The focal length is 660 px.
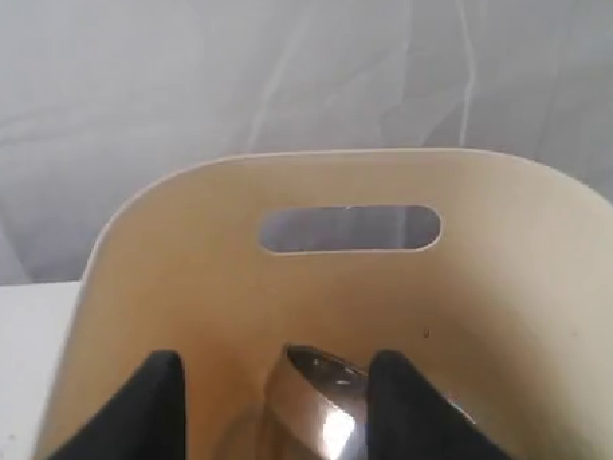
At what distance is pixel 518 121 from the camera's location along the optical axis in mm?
409

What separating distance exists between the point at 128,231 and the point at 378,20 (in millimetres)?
197

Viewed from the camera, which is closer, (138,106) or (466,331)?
(466,331)

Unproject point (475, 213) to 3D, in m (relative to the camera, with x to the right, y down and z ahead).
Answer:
(0.066, -0.006, 0.265)

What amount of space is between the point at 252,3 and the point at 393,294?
16.5 centimetres

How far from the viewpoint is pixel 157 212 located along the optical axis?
0.776 ft

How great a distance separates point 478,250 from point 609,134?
0.646ft

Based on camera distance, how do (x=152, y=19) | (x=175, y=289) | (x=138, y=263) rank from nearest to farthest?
(x=138, y=263) < (x=175, y=289) < (x=152, y=19)

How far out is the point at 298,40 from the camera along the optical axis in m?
0.356

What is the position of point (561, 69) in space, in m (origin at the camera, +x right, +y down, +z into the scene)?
(0.144, -0.091, 0.386)

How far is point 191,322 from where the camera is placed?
10.69 inches

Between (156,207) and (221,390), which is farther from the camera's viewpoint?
(221,390)

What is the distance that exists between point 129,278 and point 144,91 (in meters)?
0.175

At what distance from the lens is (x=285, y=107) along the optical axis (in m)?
0.385

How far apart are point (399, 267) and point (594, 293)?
80 mm

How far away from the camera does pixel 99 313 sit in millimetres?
204

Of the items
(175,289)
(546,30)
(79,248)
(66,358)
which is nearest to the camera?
(66,358)

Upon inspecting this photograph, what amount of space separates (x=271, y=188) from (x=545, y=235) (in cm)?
10.3

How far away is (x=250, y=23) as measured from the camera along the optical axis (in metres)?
0.346

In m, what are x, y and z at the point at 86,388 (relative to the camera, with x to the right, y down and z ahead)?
(-0.064, 0.046, 0.189)

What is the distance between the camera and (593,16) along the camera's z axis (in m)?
0.365

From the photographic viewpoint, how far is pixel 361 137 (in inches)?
16.01

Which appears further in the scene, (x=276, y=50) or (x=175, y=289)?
(x=276, y=50)
